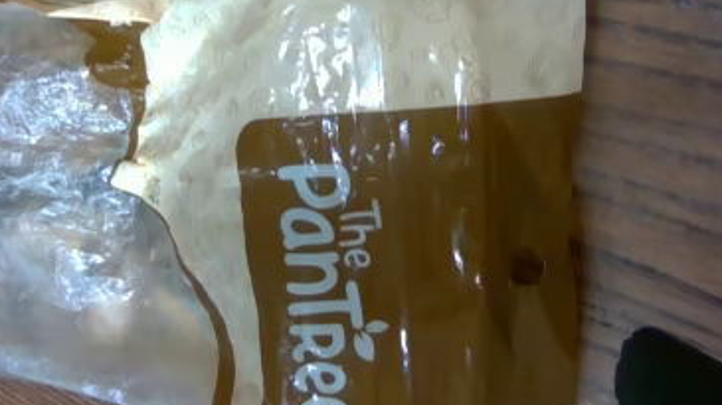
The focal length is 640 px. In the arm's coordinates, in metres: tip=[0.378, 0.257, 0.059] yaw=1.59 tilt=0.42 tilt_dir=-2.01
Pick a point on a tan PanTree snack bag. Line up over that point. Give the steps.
Tan PanTree snack bag: at (214, 182)
Spot straight below the gripper: (368, 274)
Error right in the image: about -0.035 m
Error up in the image: about 0.013 m
Image right, in the arm's axes = (cos(yaw), sin(yaw)) = (cos(1.59), sin(1.59)) = (-0.019, 1.000)
Image up, in the arm's axes = (-sin(yaw), cos(yaw)) = (-1.000, -0.019)
Move = error right * image right + error up * image up = -0.035 * (-0.019, 1.000) + 0.013 * (-1.000, -0.019) = (-0.012, -0.035) m
New position = tip + move = (0.378, 0.257) + (-0.012, -0.035) = (0.366, 0.222) m
Length of the move = sqrt((-0.012)^2 + (-0.035)^2) = 0.037 m
Lined up already (within 0.02 m)? 0.037 >= 0.02, so no
